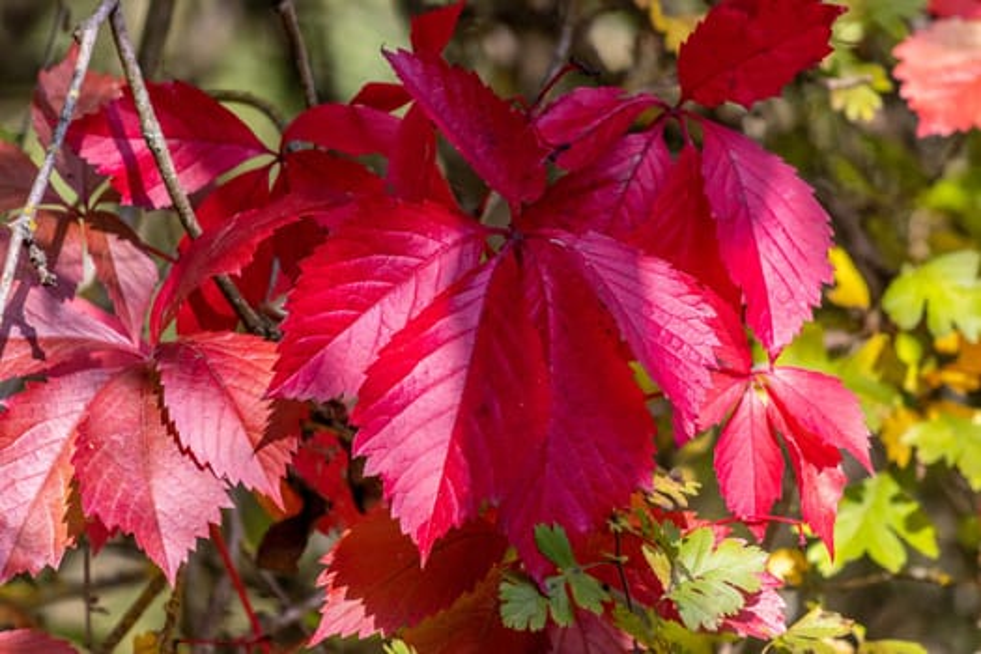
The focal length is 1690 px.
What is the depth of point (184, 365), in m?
0.538
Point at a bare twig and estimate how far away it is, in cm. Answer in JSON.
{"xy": [170, 170], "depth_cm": 55.9}
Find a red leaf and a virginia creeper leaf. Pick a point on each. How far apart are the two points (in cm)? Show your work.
Red leaf: pixel (578, 423), depth ≈ 51.0 cm
Virginia creeper leaf: pixel (453, 402), depth ≈ 50.5 cm
Offset across the image ≈ 3.8 cm
Depth offset = 51.0 - 50.5 = 0.5 cm
Straight-line distance = √(offset across the image² + depth offset²) = √(3.8² + 0.5²) = 3.8 cm
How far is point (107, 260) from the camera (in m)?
0.603
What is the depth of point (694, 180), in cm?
56.6
